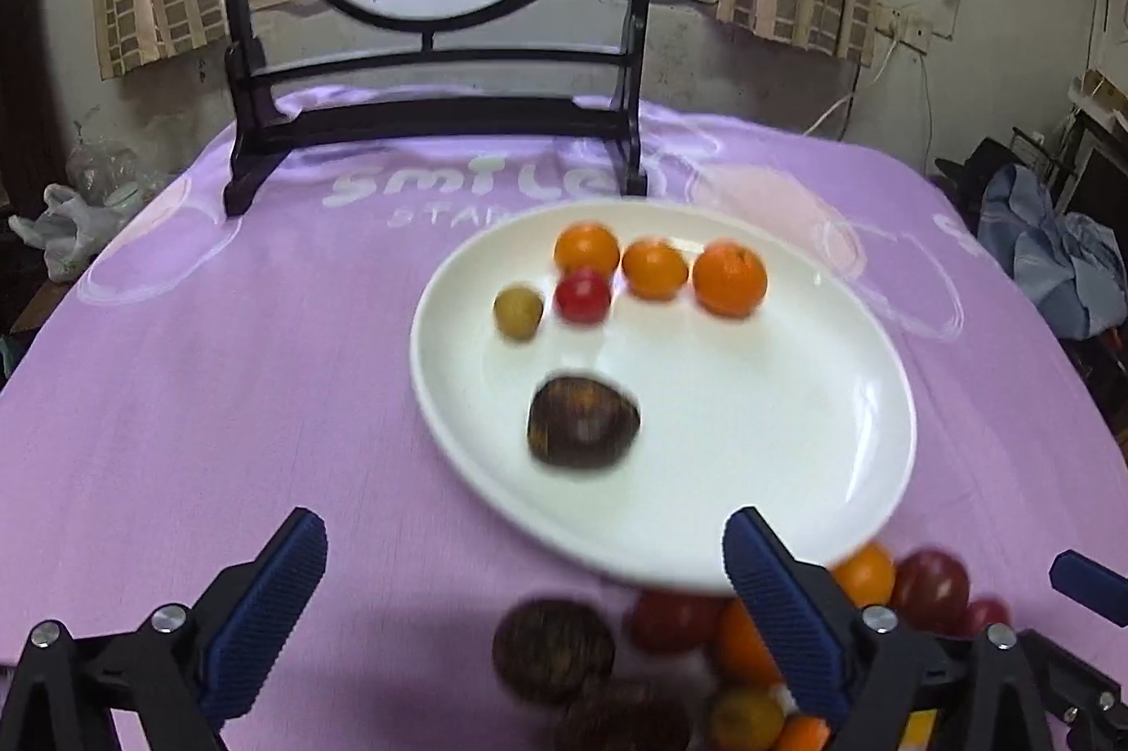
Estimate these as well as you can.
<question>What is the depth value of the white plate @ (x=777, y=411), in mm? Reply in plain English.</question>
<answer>Along the camera's viewing axis, the white plate @ (x=777, y=411) is 233 millimetres out.</answer>
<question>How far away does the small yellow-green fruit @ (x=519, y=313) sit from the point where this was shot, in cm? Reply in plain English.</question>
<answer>The small yellow-green fruit @ (x=519, y=313) appears at a camera distance of 25.1 centimetres.</answer>
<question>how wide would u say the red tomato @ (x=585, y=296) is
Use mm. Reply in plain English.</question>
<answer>The span of the red tomato @ (x=585, y=296) from edge to edge is 30 millimetres.</answer>
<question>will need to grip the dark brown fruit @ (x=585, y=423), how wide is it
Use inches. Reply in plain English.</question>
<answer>The estimated width of the dark brown fruit @ (x=585, y=423) is 1.9 inches.</answer>
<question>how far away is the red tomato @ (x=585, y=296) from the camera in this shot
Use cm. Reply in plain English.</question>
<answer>The estimated depth of the red tomato @ (x=585, y=296) from the camera is 25.8 centimetres.</answer>
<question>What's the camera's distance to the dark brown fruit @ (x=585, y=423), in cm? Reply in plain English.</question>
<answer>Seen from the camera, the dark brown fruit @ (x=585, y=423) lies at a depth of 19.7 centimetres.</answer>
